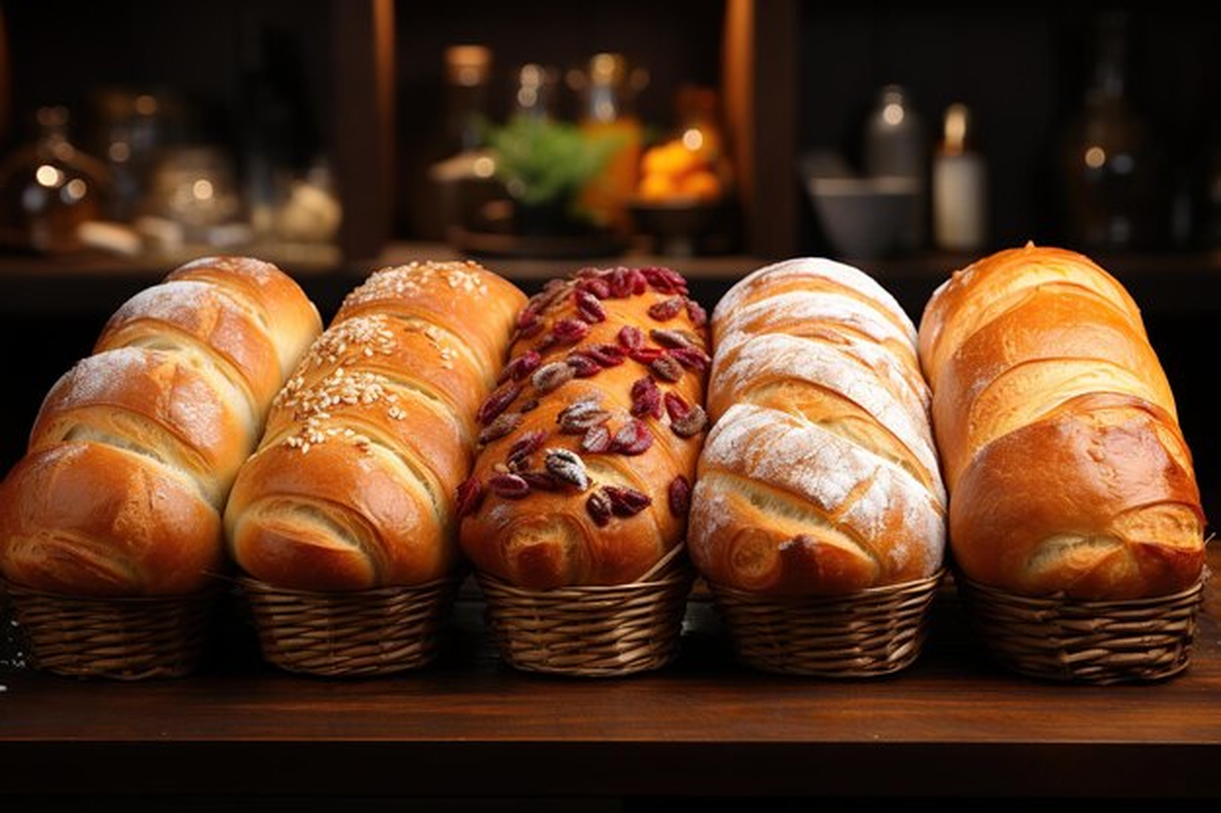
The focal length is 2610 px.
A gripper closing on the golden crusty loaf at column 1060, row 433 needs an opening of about 0.12 metres.
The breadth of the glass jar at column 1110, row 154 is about 0.09 metres.
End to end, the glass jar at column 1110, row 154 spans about 0.22 metres.
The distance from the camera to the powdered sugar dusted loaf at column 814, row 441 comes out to 1.33 metres.
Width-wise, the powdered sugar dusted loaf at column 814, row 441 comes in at 0.12 metres.
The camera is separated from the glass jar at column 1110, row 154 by 2.48 metres.
